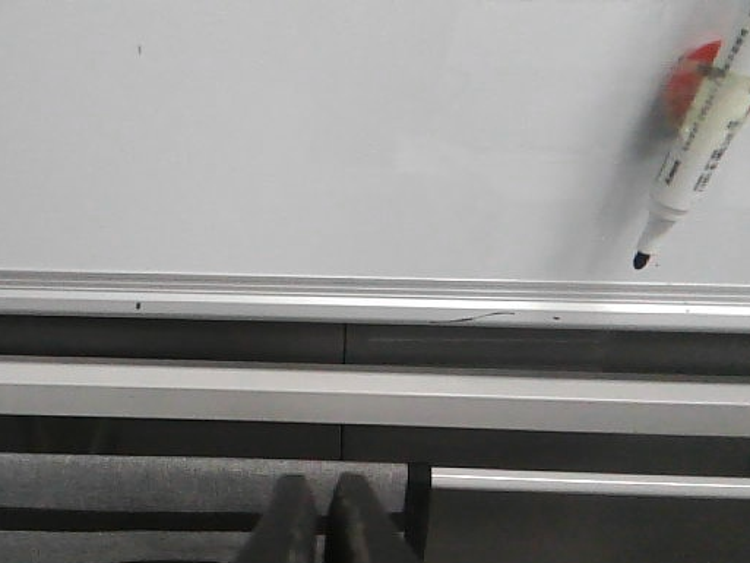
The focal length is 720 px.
- does the tool need to go right to center on the marker pen near x=705, y=123
(A) No
(B) Yes
- B
- Tell me how much farther the gripper must advance to line up with the marker pen near x=705, y=123.
(A) 22.6 cm
(B) 12.3 cm
- B
- In the camera's picture, would you move the gripper up or down to point at the marker pen near x=705, y=123?
(A) down
(B) up
- B
